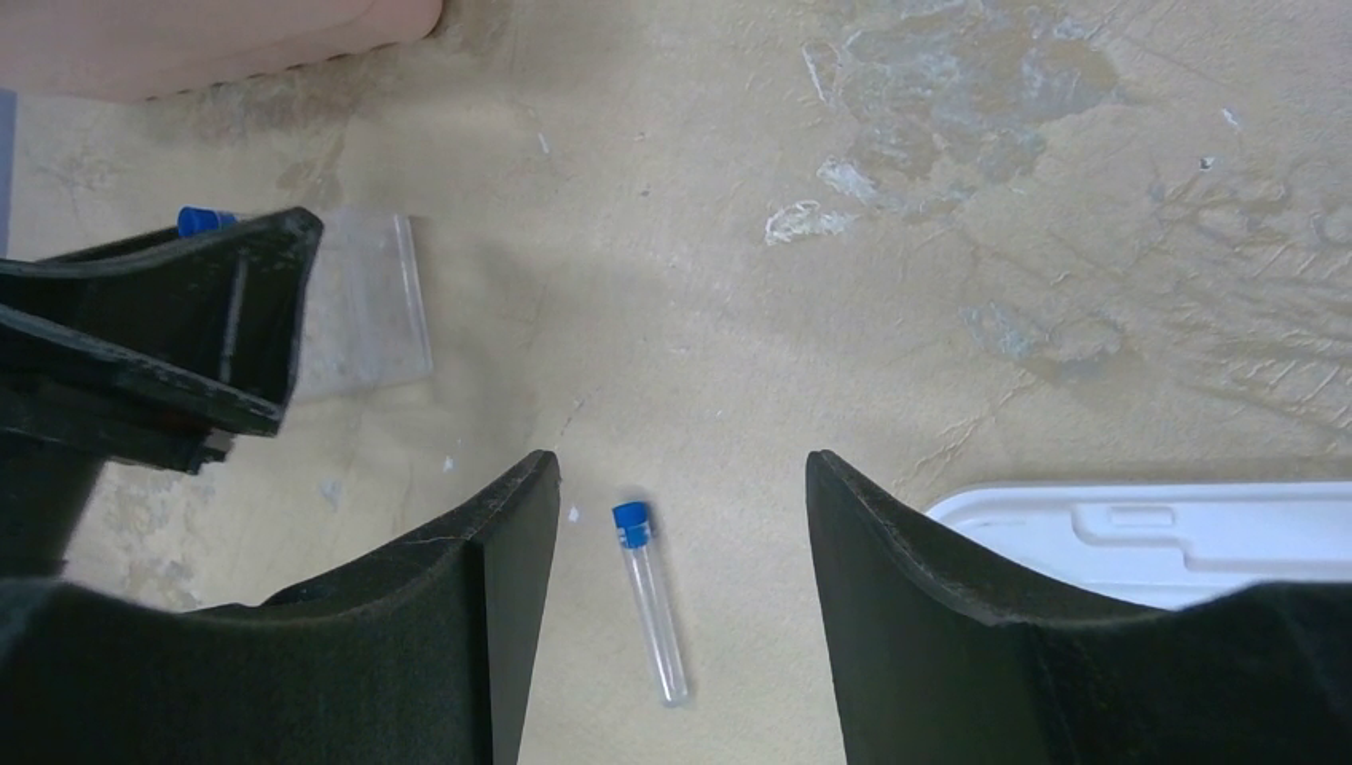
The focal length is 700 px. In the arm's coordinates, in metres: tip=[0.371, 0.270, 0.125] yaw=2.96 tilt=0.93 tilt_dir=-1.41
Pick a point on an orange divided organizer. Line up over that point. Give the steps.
Orange divided organizer: pixel (96, 48)
Going straight down, the gripper lands at: (813, 424)
Gap right in the picture ≈ -0.297 m
Gap up in the picture ≈ 0.161 m
Picture right, in the arm's axes = (cos(yaw), sin(yaw)) = (cos(2.96), sin(2.96)) = (-0.984, 0.181)
Picture up, in the arm's axes = (-sin(yaw), cos(yaw)) = (-0.181, -0.984)
Move = gap right · picture right + gap up · picture up = -0.297 · (-0.984, 0.181) + 0.161 · (-0.181, -0.984) = (0.263, -0.212) m
Target = tip + move = (0.371, 0.270) + (0.263, -0.212) = (0.634, 0.058) m
Length of the move = √(0.263² + (-0.212)²) = 0.338 m
Lined up before the move (within 0.02 m)? 0.338 ≥ 0.02, so no
